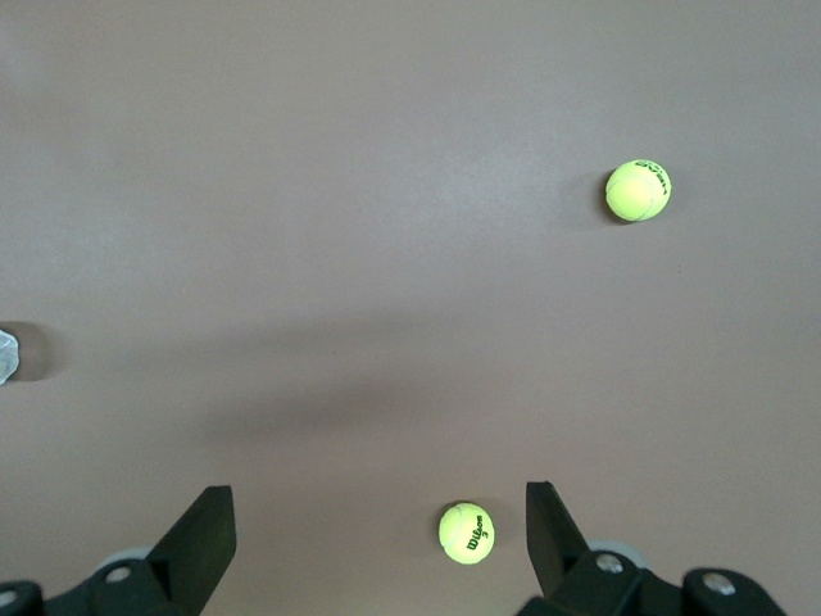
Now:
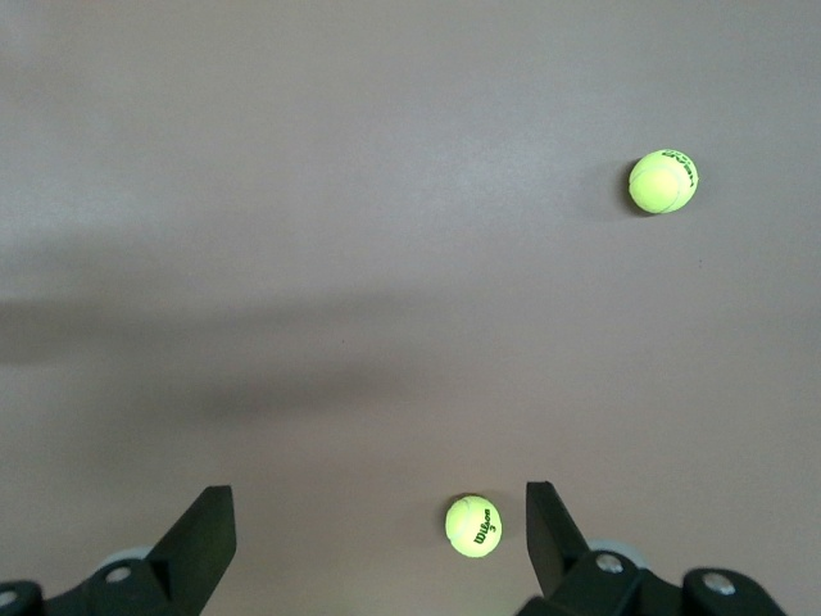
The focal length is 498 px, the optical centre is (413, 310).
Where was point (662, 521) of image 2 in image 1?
[654, 524]
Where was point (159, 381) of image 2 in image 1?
[156, 397]
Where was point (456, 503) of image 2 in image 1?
[448, 511]
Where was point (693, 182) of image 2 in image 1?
[666, 190]
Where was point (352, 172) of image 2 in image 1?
[338, 189]
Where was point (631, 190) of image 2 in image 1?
[608, 199]
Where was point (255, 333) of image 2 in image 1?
[249, 347]
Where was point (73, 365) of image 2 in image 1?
[72, 383]
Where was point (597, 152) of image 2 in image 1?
[574, 164]
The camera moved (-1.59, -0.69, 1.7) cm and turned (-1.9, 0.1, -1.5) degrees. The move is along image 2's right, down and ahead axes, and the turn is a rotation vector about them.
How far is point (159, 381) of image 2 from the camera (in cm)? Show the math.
Match in image 1: (156, 397)
Lens distortion: small
Corrected for the turn = (156, 397) rotated by (1.9, -0.1, 1.5) degrees = (154, 373)
Shift in y = 373 - 381 = -8 px, too small to triangulate
Depth: about 61.4 cm
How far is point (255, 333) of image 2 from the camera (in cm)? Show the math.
Match in image 1: (249, 347)
Lens distortion: small
Corrected for the turn = (249, 347) rotated by (1.9, -0.1, 1.5) degrees = (248, 326)
Shift in x = 248 - 255 = -7 px, too small to triangulate
Depth: about 60.3 cm
